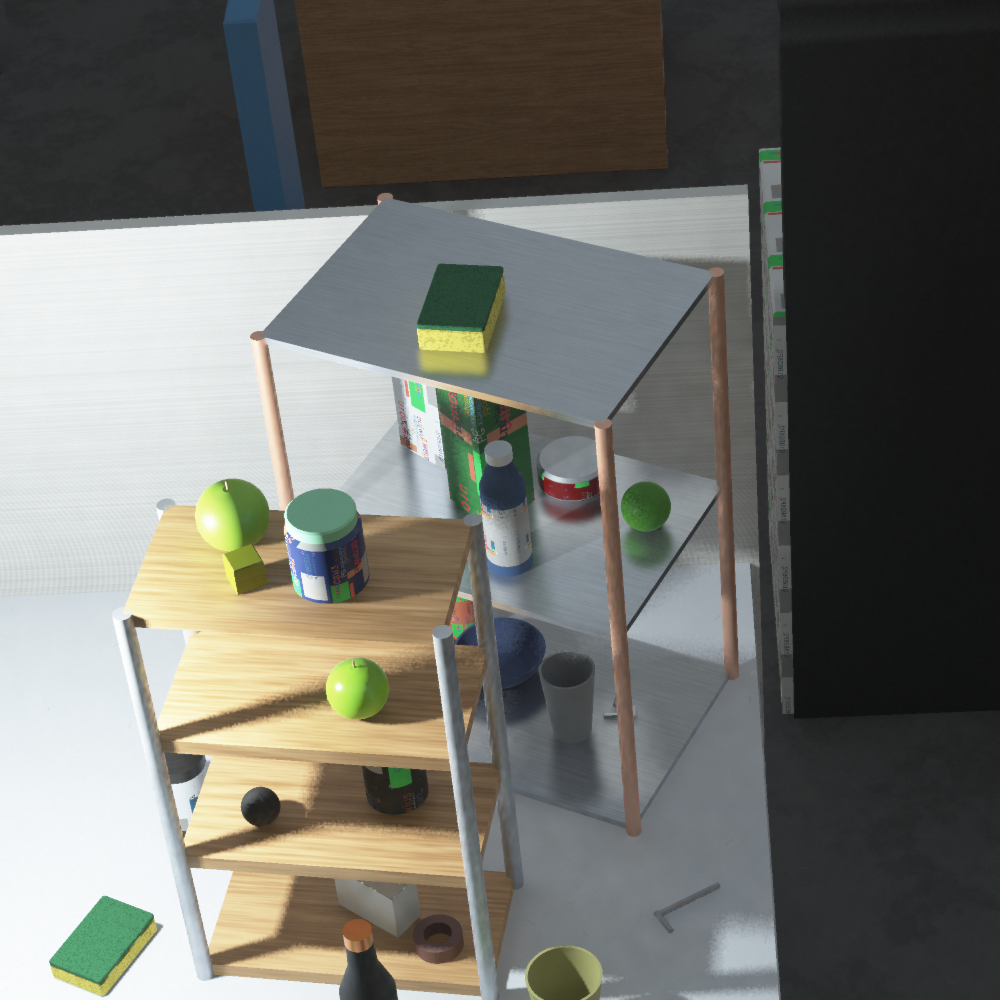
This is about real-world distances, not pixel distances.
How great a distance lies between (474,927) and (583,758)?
392 millimetres

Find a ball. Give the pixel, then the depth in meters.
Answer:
(260, 806), 2.970 meters

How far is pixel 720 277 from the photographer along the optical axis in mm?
3003

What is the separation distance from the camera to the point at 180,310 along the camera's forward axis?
3.313m

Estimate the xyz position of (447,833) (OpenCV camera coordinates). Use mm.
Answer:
(-56, 357, 2968)

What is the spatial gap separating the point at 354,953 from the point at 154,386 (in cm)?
86.7

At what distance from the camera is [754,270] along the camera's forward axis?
16.923 feet

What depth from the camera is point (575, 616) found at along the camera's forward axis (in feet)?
9.993

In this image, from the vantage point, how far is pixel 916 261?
3.694 m

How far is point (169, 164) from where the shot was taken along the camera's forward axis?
560.3 centimetres

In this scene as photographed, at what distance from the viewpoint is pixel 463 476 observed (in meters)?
3.161

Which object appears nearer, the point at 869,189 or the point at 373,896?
the point at 373,896

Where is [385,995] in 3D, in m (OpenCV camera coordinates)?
(-0.118, 0.512, 2.866)

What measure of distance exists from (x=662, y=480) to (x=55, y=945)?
0.874m

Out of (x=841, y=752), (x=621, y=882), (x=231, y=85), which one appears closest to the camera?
(x=621, y=882)

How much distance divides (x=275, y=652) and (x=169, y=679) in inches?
21.97

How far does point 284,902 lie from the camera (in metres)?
3.148

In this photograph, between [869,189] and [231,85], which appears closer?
[869,189]
